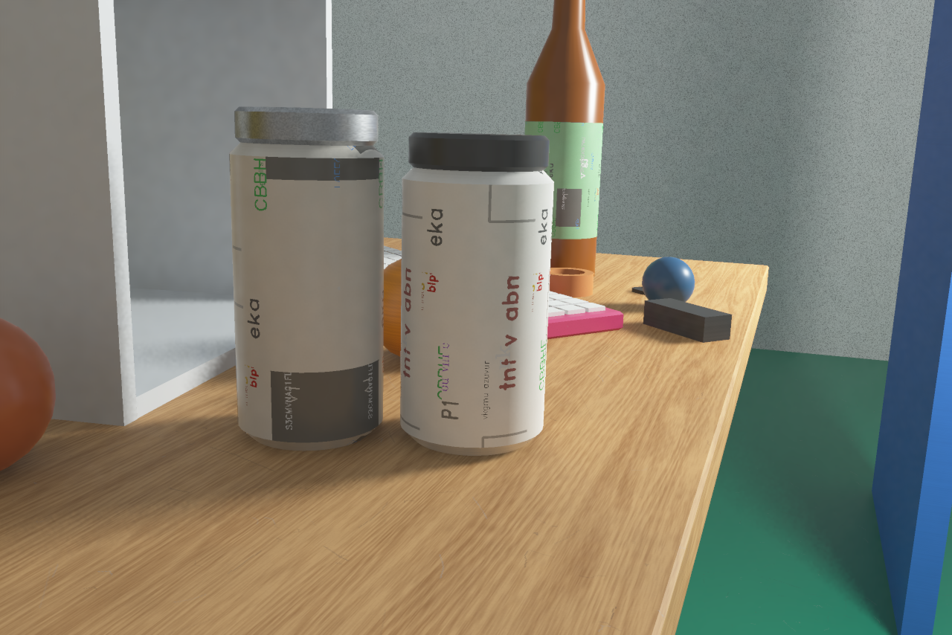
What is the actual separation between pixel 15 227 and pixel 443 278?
0.671 ft

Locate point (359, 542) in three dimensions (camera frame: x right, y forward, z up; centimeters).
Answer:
(-4.1, 30.9, -7.9)

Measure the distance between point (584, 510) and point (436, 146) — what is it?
15.8 centimetres

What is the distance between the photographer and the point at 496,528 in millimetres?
322

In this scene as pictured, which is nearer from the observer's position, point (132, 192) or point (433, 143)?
point (433, 143)

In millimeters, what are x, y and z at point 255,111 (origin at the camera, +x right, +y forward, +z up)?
(-91, 364, 85)

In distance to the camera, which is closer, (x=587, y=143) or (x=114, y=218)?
(x=114, y=218)

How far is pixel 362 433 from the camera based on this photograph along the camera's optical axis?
399mm

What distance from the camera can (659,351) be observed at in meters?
0.59

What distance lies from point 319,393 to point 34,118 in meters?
0.18

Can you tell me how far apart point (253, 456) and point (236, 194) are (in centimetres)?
11.4

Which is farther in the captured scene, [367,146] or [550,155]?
[550,155]

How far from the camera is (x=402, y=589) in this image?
0.28m

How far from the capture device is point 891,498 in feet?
6.02

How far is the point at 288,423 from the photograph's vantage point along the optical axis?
0.39m

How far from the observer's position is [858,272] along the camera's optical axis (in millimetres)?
3487

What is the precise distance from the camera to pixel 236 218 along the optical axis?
380 mm

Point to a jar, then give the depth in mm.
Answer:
(308, 275), 371 mm
